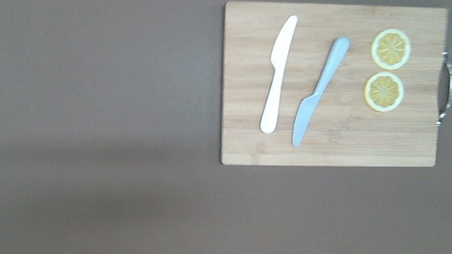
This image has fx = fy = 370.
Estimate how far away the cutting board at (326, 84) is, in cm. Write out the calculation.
Actual size ~ 32.7 cm
Opposite edges: (223, 82), (437, 88)
Size in the image = sqrt((437 - 223)**2 + (88 - 82)**2) = 214 px
Distance = focal length * actual size / size in the image = 370 * 32.7 / 214 = 56.5 cm
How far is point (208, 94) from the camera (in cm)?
54.9
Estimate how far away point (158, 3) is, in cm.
53.6
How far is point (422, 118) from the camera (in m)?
0.55
